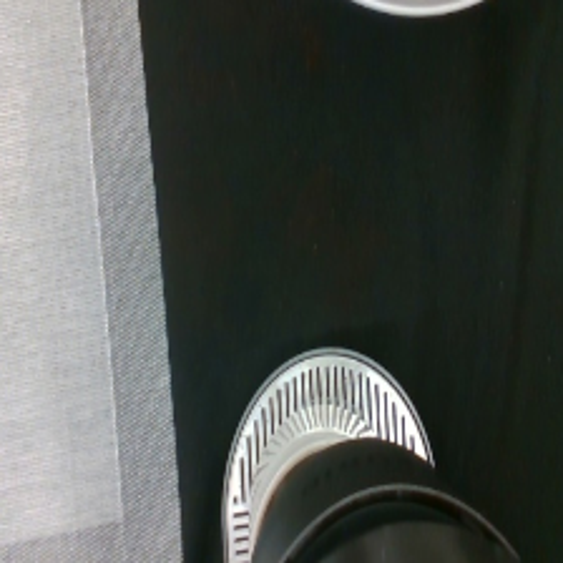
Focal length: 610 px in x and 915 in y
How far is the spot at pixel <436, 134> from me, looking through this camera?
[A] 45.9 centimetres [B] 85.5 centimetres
A

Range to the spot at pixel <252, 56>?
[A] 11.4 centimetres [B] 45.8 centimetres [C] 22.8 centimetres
B

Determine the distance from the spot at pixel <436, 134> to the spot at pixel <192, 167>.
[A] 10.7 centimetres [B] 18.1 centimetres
B

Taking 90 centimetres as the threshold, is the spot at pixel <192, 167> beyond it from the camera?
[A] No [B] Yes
A

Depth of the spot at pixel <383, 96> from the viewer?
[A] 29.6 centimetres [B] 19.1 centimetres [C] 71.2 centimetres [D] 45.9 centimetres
D

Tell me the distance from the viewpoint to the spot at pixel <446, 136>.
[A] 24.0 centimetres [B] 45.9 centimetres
B

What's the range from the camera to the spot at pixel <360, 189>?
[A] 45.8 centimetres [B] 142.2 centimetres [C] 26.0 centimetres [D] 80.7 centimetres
A

